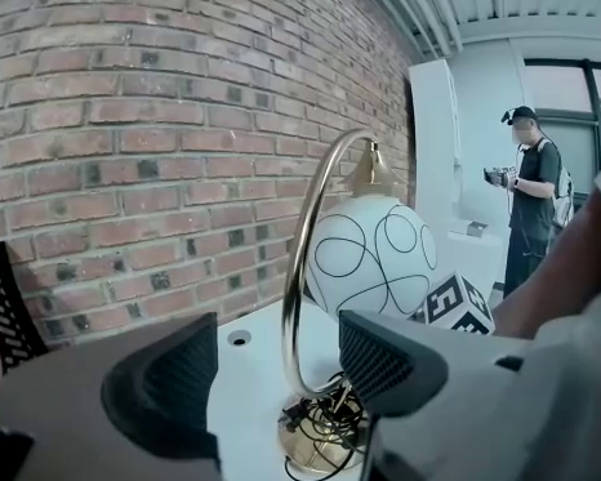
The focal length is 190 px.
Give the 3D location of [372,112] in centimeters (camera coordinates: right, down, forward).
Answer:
(35.2, -58.9, 78.8)

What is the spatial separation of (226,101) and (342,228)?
41.8 centimetres

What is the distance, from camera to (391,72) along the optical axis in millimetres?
898

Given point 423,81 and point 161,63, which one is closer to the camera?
point 161,63

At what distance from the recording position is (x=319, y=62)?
0.516m

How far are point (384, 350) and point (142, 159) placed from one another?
435 mm

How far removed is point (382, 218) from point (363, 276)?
48mm

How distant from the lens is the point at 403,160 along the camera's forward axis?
44.56 inches

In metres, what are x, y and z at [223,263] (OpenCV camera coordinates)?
(-0.187, 0.060, 0.453)

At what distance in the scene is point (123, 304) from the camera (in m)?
0.302

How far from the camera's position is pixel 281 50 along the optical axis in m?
0.413

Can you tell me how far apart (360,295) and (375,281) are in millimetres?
17

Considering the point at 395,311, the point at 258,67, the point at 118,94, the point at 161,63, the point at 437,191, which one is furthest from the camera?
the point at 437,191

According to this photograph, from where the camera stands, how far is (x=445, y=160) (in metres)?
1.019

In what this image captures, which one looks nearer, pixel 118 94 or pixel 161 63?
pixel 118 94

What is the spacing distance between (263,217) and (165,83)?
391mm

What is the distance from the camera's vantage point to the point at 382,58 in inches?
31.85

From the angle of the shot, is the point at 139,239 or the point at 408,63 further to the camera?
the point at 408,63

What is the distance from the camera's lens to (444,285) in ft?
0.754

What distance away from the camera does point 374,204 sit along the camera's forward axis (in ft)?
0.528

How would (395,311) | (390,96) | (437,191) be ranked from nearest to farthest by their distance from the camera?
(395,311)
(390,96)
(437,191)

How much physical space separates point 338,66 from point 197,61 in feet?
1.823

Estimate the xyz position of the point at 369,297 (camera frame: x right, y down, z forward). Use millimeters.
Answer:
(53, 44, 147)
